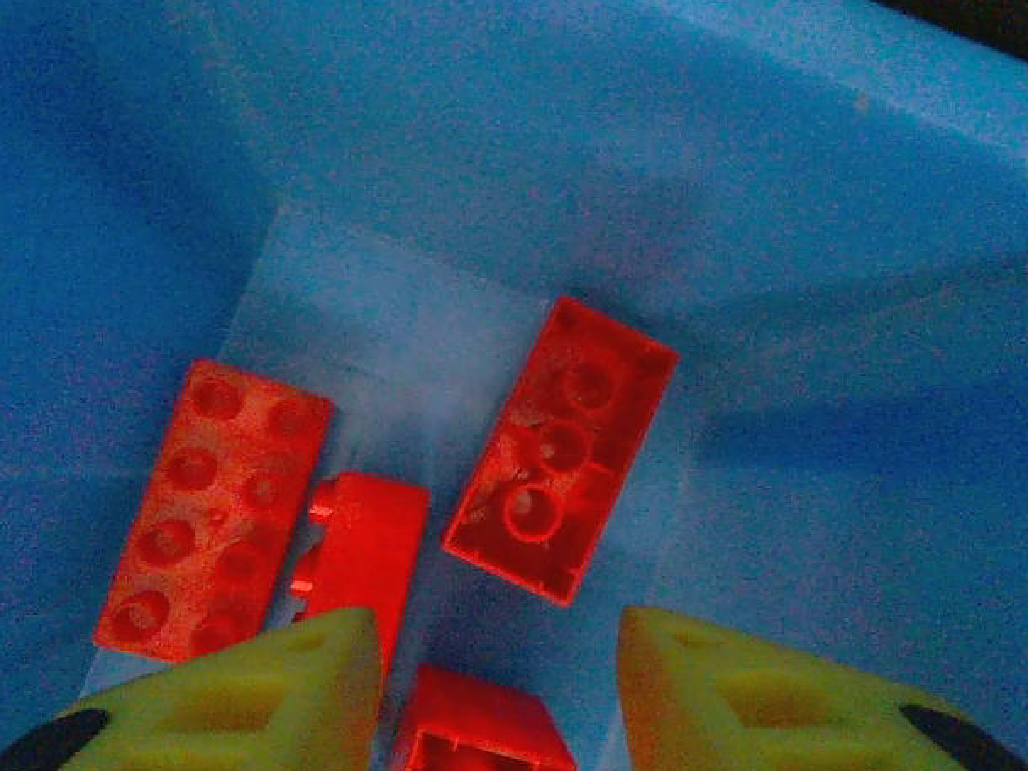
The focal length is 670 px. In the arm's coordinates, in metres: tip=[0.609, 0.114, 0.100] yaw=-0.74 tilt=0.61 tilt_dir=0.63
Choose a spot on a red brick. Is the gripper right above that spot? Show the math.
Red brick: pixel (478, 744)
Where the gripper would land: (456, 573)
Offset right in the picture ≈ 0.001 m
Offset up in the picture ≈ -0.026 m
Picture right, in the arm's axes = (cos(yaw), sin(yaw)) = (cos(-0.74), sin(-0.74)) = (0.738, -0.674)
Picture up, in the arm's axes = (-sin(yaw), cos(yaw)) = (0.674, 0.738)
Move = offset right · picture right + offset up · picture up = 0.001 · (0.738, -0.674) + (-0.026) · (0.674, 0.738) = (-0.017, -0.020) m
New position = tip + move = (0.609, 0.114) + (-0.017, -0.020) = (0.592, 0.094) m
Distance to move = √((-0.017)² + (-0.020)²) = 0.026 m
Lined up (within 0.02 m)? 0.026 ≥ 0.02, so no
